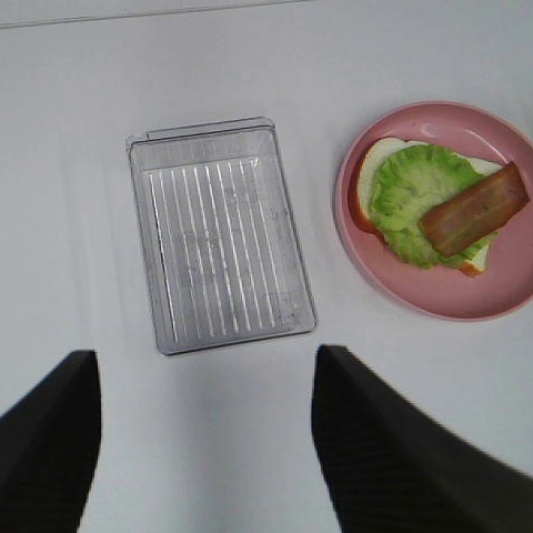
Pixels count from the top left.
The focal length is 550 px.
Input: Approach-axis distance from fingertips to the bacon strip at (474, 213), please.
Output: 36.0 centimetres.
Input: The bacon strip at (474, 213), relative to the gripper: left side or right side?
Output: Right.
